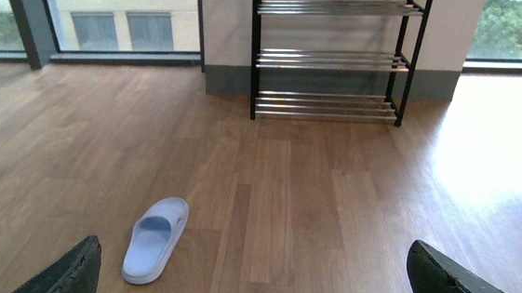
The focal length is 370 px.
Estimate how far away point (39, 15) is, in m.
1.832
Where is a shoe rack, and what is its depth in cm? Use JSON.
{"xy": [268, 103], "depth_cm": 140.7}
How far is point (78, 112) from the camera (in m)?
1.399
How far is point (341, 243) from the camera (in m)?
0.800
